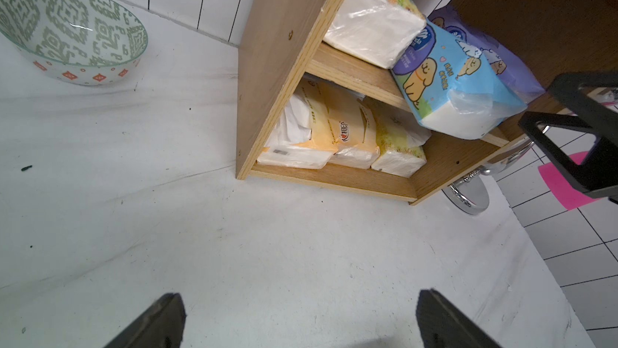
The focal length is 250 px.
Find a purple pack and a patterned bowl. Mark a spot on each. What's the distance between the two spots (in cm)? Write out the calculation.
Purple pack: pixel (515, 74), depth ≈ 27.1 cm
Patterned bowl: pixel (72, 31), depth ≈ 28.5 cm
Difference in the image plane ≈ 49.8 cm
Depth difference = 28.5 - 27.1 = 1.4 cm
Distance = sqrt(difference in the image plane^2 + depth difference^2) = sqrt(49.8^2 + 1.4^2) = 49.8 cm
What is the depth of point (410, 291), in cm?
33.7
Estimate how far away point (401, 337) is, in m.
0.294
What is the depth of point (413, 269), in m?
0.360
